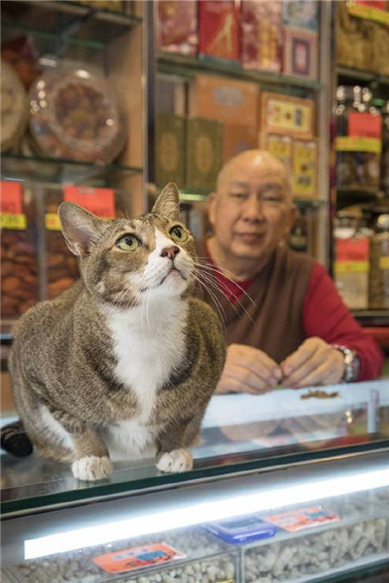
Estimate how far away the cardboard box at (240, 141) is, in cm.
245.3
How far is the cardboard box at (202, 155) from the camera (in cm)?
238.5
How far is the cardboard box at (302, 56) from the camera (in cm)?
264.5
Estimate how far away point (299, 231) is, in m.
2.605
